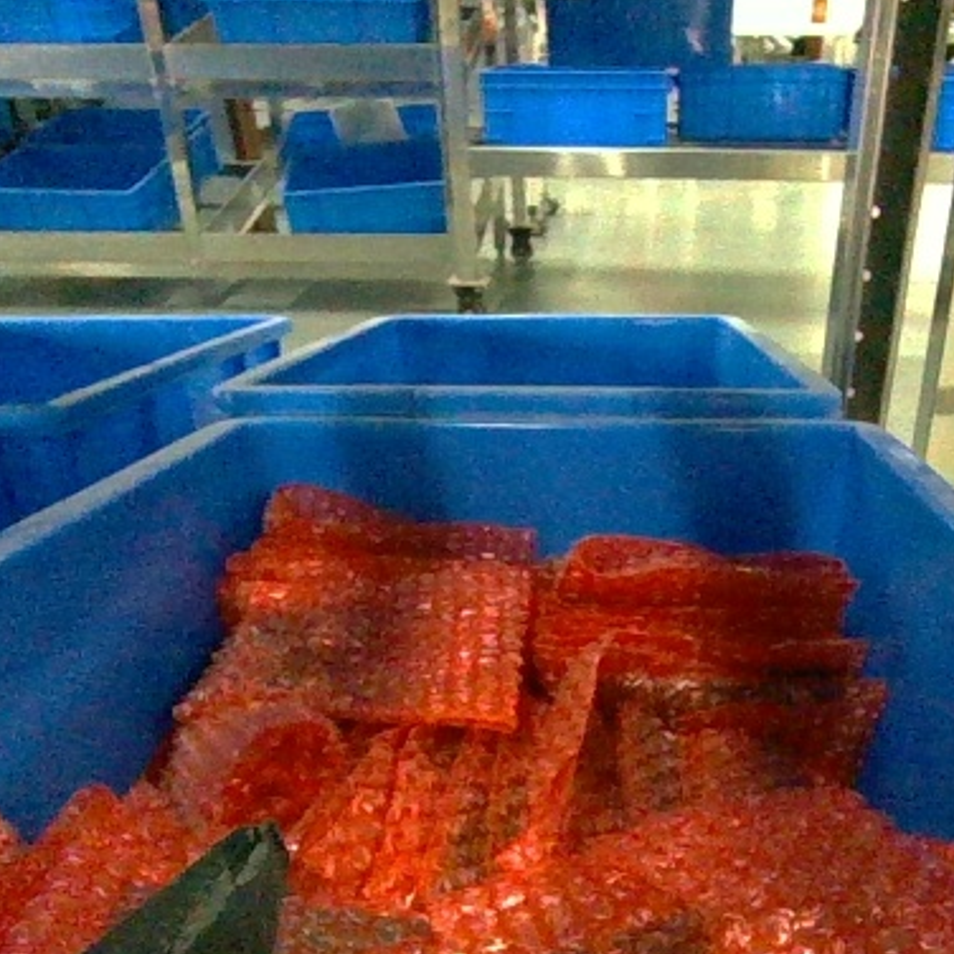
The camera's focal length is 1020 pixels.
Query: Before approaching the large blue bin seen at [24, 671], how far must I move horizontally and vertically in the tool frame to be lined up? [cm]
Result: Left by 20.2 centimetres / down by 11.3 centimetres.
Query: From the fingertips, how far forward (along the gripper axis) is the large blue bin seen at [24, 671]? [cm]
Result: 20.4 centimetres.
